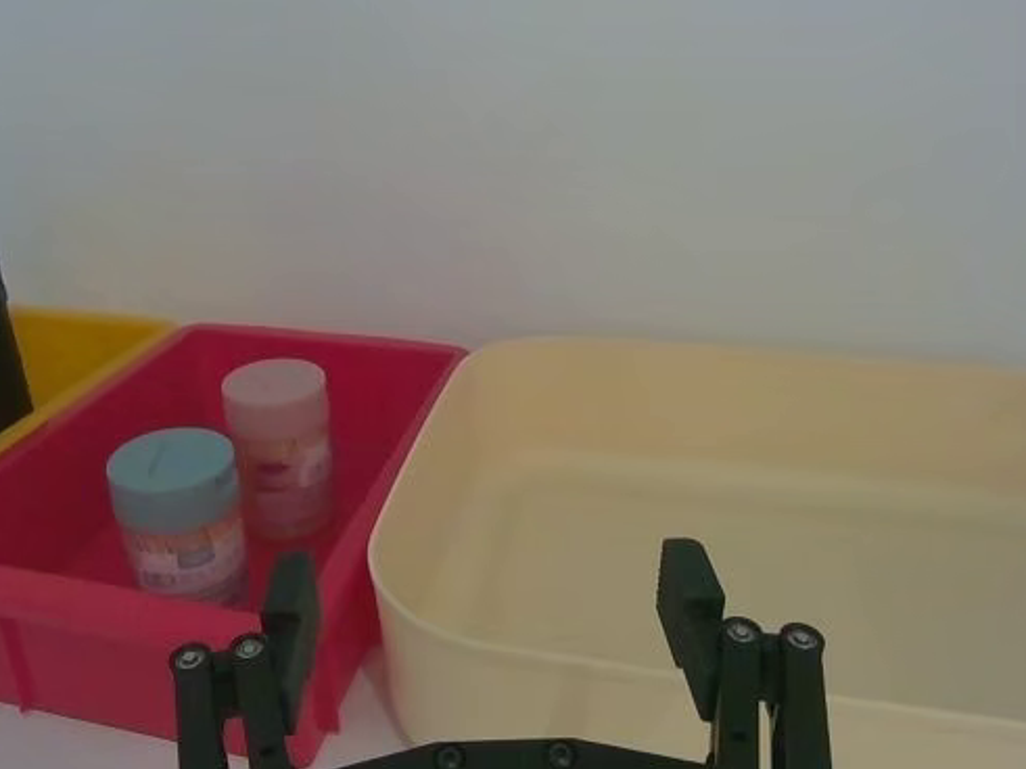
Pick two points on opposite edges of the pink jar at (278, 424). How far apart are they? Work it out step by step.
Real size ≈ 8.7 cm
Opposite edges: (270, 359), (294, 538)
Apparent size = sqrt((294 - 270)^2 + (538 - 359)^2) = 181 px
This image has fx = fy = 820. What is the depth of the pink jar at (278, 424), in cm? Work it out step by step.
Distance = focal length * real size / apparent size = 820 * 8.7 / 181 = 39.4 cm
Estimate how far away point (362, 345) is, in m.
0.46
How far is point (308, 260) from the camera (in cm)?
53.3
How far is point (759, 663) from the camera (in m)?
0.14
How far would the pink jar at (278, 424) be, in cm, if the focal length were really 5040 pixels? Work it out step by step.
Distance = focal length * real size / apparent size = 5040 * 8.7 / 181 = 242.3 cm
